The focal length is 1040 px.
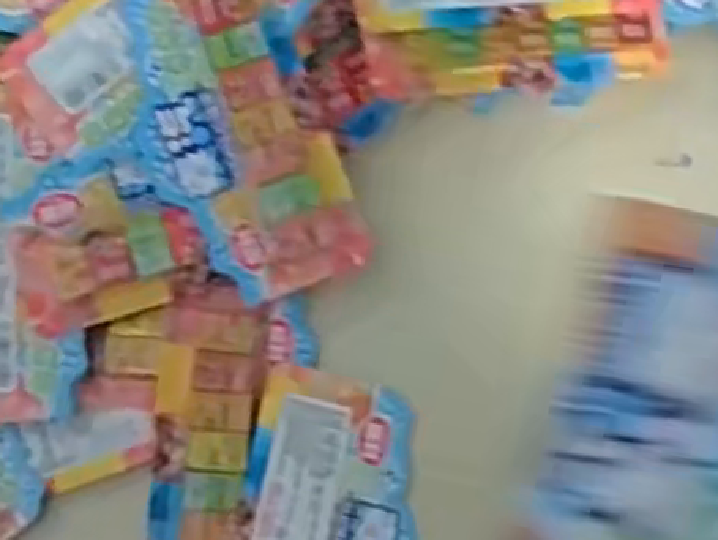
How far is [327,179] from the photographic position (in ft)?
1.494

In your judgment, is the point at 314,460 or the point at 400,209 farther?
the point at 400,209

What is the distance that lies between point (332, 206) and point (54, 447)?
0.160m

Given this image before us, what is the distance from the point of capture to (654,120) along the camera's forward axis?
0.507 m

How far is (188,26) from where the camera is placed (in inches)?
17.59

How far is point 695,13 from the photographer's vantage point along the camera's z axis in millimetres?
506

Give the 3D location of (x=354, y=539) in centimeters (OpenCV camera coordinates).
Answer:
(-0.2, 11.5, 44.3)

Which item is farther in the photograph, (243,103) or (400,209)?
(400,209)

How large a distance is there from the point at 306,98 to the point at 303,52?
0.072 feet

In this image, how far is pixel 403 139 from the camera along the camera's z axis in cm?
50.7

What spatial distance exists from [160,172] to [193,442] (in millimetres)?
116

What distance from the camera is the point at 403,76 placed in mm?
461

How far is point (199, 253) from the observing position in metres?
0.447

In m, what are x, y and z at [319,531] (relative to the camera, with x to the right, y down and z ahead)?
(-0.017, 0.111, 0.440)

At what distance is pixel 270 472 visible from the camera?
0.441 metres

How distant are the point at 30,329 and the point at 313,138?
14.7 cm

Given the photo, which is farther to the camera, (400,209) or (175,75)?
(400,209)

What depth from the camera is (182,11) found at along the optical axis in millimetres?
445

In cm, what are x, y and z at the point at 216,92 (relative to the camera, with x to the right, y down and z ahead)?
(-6.2, -7.7, 44.9)

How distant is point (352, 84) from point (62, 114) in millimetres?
128

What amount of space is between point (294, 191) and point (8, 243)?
0.124 meters
